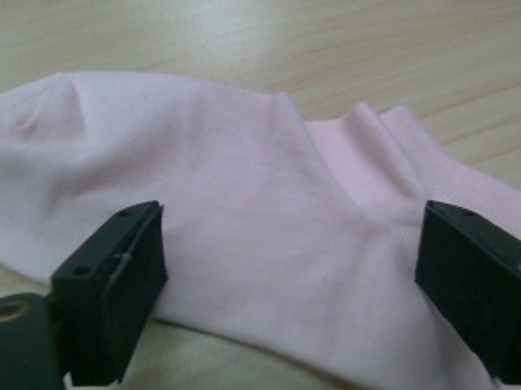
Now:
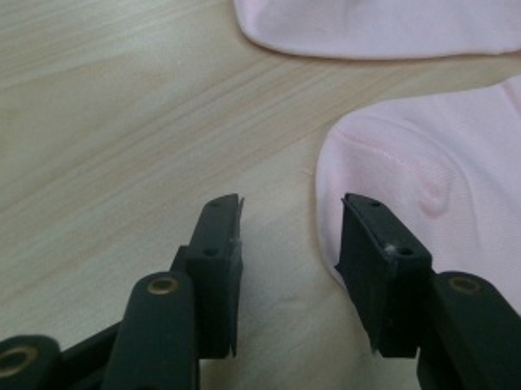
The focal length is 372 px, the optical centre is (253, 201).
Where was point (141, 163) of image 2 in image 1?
out of view
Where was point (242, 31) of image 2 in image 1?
out of view
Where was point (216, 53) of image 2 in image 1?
out of view
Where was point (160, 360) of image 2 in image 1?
on the gripper
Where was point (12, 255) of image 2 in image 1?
out of view
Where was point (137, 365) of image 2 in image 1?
on the gripper
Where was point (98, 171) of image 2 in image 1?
out of view
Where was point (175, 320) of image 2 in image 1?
on the gripper
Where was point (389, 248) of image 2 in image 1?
on the gripper
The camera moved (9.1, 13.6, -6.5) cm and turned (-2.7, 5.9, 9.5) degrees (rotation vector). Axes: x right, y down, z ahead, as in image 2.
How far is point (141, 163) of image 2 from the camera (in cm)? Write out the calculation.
Same point in image 1: out of view, so can't triangulate
Estimated depth ≈ 12.4 cm
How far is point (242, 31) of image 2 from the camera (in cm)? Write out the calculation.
Same point in image 1: out of view, so can't triangulate
Estimated depth ≈ 15.3 cm
